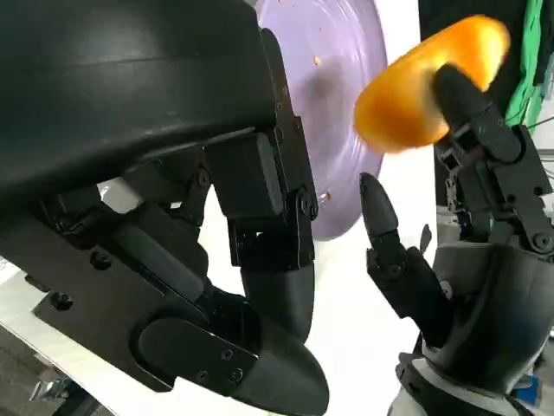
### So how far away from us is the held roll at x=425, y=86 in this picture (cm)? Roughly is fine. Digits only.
18

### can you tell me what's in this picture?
a black robot hand on the right is holding a blurry orange, roll-shaped thing near a purple plate on a white table, with another black gripper up close on the left.

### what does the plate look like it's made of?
plastic, by the look of it

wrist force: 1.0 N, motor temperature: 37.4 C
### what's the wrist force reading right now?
1.0 N

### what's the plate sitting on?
a white table

